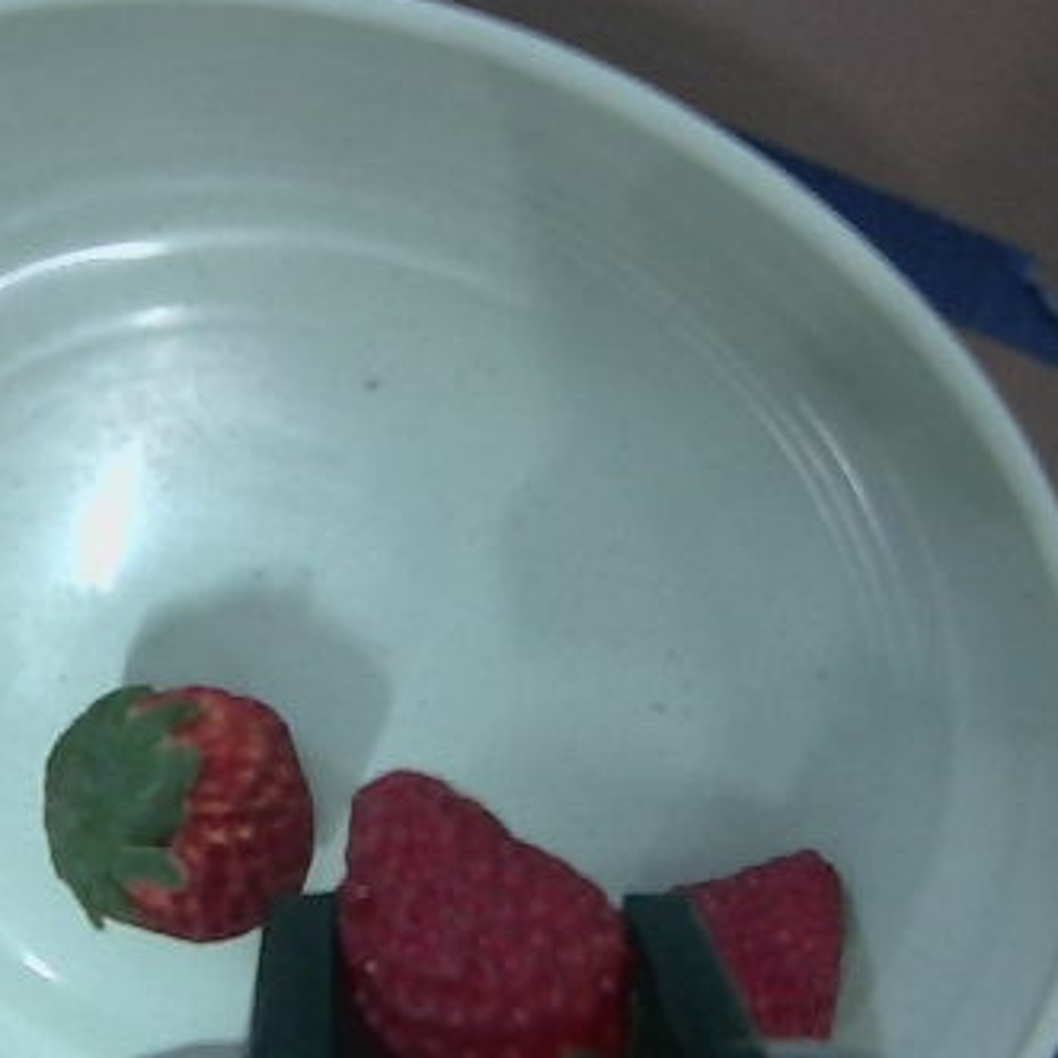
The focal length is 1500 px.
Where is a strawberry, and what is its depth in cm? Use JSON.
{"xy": [177, 791], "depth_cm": 16.9}
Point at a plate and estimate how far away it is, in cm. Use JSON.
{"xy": [292, 337], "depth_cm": 16.5}
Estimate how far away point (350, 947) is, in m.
0.139
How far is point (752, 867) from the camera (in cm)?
18.6
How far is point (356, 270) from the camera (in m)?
0.159
